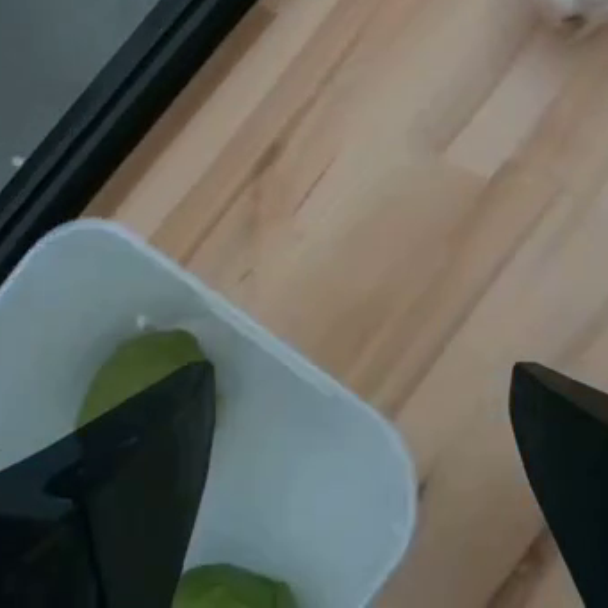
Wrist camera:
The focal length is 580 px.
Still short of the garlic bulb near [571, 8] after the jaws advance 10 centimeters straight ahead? yep
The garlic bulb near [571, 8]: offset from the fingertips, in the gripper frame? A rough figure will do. right 0.08 meters, up 0.08 meters, forward 0.14 meters
